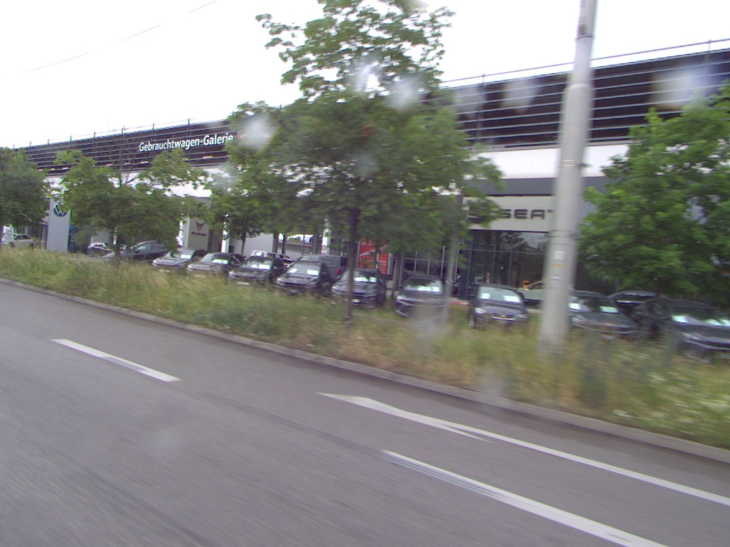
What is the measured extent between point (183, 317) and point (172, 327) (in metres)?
0.54

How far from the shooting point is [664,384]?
7209 millimetres

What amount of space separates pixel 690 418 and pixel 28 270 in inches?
744

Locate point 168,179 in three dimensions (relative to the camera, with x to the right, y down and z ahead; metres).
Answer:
(-6.98, -3.20, 15.76)

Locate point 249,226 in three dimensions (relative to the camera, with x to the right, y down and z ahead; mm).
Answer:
(-6256, -2463, 24219)

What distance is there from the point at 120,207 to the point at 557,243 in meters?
12.2

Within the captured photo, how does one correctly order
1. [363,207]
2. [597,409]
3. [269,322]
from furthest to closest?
[269,322] → [363,207] → [597,409]

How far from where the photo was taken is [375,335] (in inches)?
386

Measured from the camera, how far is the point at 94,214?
13.8 meters

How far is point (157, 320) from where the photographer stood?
36.1 ft

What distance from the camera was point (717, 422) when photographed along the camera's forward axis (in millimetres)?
5934

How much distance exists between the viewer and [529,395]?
690 cm

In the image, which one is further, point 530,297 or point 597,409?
point 530,297

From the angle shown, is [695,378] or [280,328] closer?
[695,378]

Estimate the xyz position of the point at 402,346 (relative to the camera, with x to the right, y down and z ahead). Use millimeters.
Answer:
(690, 1315, 8462)

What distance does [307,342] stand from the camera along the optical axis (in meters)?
9.11

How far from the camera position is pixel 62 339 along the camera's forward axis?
735 cm

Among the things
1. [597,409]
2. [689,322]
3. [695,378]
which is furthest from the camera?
[689,322]

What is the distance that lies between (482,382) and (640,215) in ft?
33.1

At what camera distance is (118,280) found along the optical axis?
13.2 m

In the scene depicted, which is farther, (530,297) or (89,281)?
(530,297)

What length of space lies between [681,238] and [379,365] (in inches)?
453

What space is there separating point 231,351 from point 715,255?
1473 centimetres
